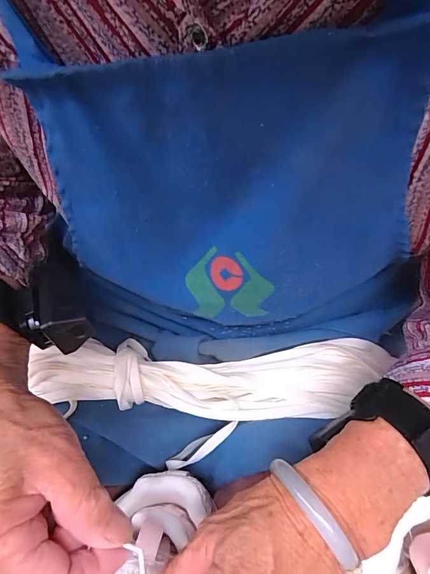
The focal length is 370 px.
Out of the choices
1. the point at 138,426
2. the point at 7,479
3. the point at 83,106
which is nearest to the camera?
the point at 7,479

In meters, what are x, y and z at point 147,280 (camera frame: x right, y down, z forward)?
(-0.052, -0.005, 0.288)

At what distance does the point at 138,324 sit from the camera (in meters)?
0.354

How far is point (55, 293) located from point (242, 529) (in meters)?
0.183

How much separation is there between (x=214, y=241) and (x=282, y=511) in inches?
6.33

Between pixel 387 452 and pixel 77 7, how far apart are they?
27.1 cm

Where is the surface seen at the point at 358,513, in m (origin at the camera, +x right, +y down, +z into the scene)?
(0.073, 0.115, 0.189)

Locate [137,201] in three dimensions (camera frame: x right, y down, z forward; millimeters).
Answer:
(-50, -55, 241)

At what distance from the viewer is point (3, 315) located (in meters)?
0.240

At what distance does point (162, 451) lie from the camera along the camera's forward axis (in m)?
0.329

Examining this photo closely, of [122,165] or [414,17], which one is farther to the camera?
[122,165]

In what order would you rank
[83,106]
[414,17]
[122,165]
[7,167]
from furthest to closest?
[7,167]
[122,165]
[83,106]
[414,17]

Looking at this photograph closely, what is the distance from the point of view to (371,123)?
179mm

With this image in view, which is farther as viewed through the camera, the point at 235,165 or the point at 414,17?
the point at 235,165

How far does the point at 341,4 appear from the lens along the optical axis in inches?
6.04

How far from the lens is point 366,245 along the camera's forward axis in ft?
0.785

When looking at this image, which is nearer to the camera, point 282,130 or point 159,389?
point 282,130

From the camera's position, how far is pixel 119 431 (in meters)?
0.315

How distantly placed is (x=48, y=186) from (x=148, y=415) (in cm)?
20.7

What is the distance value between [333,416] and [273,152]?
0.668 feet

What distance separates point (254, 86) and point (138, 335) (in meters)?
0.240

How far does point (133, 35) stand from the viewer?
0.588 ft

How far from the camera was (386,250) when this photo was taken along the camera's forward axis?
25.4cm
